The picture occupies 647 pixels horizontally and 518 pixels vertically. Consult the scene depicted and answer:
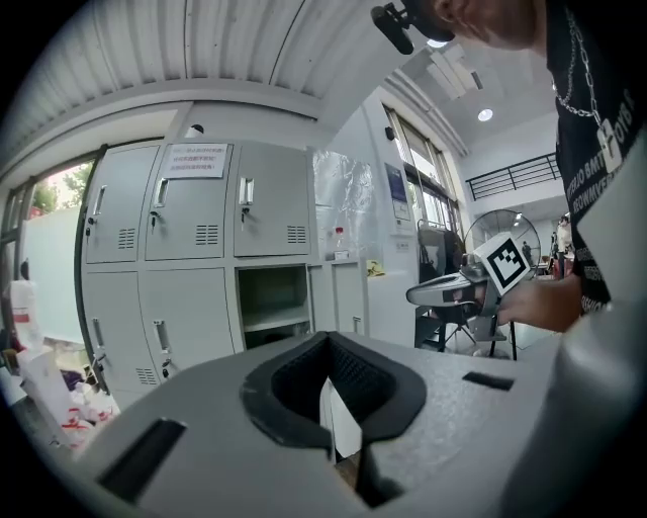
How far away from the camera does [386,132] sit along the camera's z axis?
1.693m

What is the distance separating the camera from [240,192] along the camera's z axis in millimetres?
445

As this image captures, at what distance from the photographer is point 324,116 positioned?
113.1cm

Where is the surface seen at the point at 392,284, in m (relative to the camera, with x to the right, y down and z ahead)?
(0.312, 0.124, 0.667)

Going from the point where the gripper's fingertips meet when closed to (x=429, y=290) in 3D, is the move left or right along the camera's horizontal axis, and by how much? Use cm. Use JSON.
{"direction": "right", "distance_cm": 15.7}

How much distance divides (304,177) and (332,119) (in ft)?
3.852

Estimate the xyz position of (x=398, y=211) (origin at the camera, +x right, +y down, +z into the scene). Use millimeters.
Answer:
(808, -508, 1549)

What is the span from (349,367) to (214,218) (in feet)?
1.739

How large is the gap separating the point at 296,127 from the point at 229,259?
4.292 feet

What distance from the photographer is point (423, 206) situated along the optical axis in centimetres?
240.2

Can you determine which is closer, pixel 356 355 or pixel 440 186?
pixel 356 355

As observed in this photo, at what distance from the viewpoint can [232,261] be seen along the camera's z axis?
0.431 meters

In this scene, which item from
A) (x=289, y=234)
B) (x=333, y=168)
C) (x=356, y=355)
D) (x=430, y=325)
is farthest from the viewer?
(x=430, y=325)

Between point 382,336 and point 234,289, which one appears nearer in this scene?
point 234,289

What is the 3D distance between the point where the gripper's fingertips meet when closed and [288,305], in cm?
73.0

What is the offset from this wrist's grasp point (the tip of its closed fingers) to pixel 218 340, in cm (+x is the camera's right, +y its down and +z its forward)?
(-33.9, 20.3, 27.5)

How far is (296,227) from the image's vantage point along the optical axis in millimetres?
538

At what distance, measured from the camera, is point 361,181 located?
0.822 meters

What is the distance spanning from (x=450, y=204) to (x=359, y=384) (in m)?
4.881

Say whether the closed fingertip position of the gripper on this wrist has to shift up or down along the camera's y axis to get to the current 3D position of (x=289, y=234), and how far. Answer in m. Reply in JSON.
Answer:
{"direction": "up", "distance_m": 0.137}

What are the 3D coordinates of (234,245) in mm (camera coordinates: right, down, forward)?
(-285, -40, 435)

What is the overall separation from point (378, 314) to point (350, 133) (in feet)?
5.819

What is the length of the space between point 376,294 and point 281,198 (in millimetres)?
532

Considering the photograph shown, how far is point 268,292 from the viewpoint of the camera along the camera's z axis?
30.15 inches

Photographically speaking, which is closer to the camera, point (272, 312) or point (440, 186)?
point (272, 312)

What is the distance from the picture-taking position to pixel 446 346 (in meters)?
1.404

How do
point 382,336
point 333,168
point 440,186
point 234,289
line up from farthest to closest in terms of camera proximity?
point 440,186 → point 333,168 → point 382,336 → point 234,289
